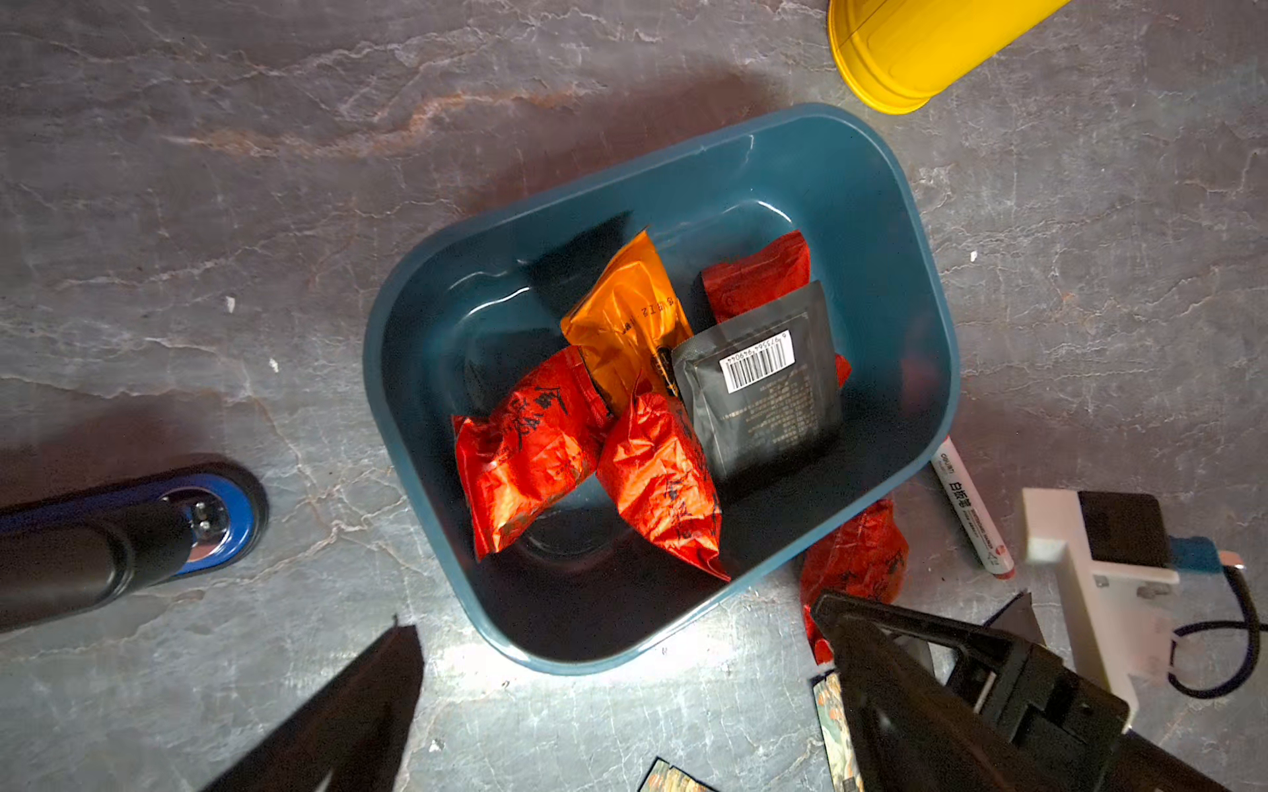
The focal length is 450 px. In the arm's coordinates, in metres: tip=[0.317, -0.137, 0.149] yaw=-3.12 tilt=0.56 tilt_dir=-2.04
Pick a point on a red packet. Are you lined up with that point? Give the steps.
Red packet: at (526, 452)
Where the gripper would land: (554, 505)
Gap right in the picture ≈ -0.016 m
Gap up in the picture ≈ 0.030 m
Picture right, in the arm's axes = (cos(yaw), sin(yaw)) = (cos(-3.12), sin(-3.12)) = (-1.000, -0.022)
Picture up, in the arm's axes = (-sin(yaw), cos(yaw)) = (0.022, -1.000)
Move = gap right × picture right + gap up × picture up = -0.016 × (-1.000, -0.022) + 0.030 × (0.022, -1.000) = (0.017, -0.030) m
Goal = tip + move = (0.317, -0.137) + (0.017, -0.030) = (0.334, -0.167) m
Distance to move = √(0.017² + (-0.030)²) = 0.034 m
Lined up (within 0.02 m)? 0.034 ≥ 0.02, so no
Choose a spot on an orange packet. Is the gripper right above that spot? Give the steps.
Orange packet: at (627, 320)
Where the gripper would land: (554, 505)
Gap right in the picture ≈ 0.028 m
Gap up in the picture ≈ 0.083 m
Picture right, in the arm's axes = (cos(yaw), sin(yaw)) = (cos(-3.12), sin(-3.12)) = (-1.000, -0.022)
Picture up, in the arm's axes = (-sin(yaw), cos(yaw)) = (0.022, -1.000)
Move = gap right × picture right + gap up × picture up = 0.028 × (-1.000, -0.022) + 0.083 × (0.022, -1.000) = (-0.026, -0.084) m
Goal = tip + move = (0.317, -0.137) + (-0.026, -0.084) = (0.291, -0.221) m
Distance to move = √((-0.026)² + (-0.084)²) = 0.088 m
Lined up (within 0.02 m)? 0.088 ≥ 0.02, so no
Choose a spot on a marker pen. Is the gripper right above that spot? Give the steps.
Marker pen: at (966, 501)
Where the gripper would land: (554, 505)
Gap right in the picture ≈ 0.262 m
Gap up in the picture ≈ -0.013 m
Picture right, in the arm's axes = (cos(yaw), sin(yaw)) = (cos(-3.12), sin(-3.12)) = (-1.000, -0.022)
Picture up, in the arm's axes = (-sin(yaw), cos(yaw)) = (0.022, -1.000)
Move = gap right × picture right + gap up × picture up = 0.262 × (-1.000, -0.022) + (-0.013) × (0.022, -1.000) = (-0.262, 0.007) m
Goal = tip + move = (0.317, -0.137) + (-0.262, 0.007) = (0.055, -0.130) m
Distance to move = √((-0.262)² + 0.007²) = 0.262 m
Lined up (within 0.02 m)? 0.262 ≥ 0.02, so no
